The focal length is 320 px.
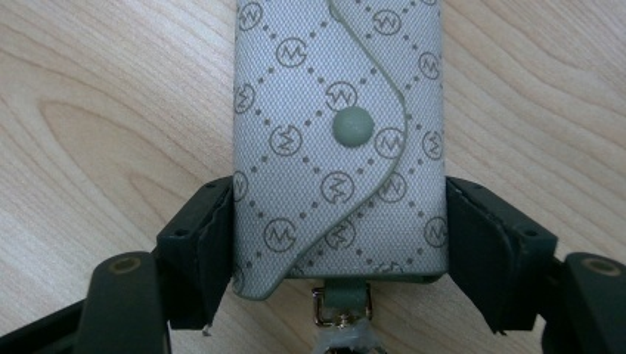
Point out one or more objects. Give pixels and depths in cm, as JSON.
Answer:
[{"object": "grey patterned pouch", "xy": [340, 133], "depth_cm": 7.8}]

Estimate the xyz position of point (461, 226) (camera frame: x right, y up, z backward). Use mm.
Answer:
(37, -12, -80)

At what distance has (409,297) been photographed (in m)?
0.11

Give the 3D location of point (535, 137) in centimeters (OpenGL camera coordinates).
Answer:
(7.9, 1.4, -11.3)

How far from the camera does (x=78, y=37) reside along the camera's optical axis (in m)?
0.11

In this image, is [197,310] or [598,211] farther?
[598,211]

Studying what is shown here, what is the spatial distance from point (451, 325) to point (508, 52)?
0.322 ft

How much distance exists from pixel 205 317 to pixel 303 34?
2.77 inches

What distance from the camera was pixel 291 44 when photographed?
80 mm

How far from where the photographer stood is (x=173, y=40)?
0.362ft

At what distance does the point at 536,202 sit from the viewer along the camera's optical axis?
111 millimetres

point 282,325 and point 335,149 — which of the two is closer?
point 335,149

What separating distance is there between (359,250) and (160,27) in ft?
0.33

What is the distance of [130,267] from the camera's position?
0.06 meters

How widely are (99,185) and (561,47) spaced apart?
0.554 feet

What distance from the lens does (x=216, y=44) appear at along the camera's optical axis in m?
0.11

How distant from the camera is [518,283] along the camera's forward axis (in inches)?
2.55
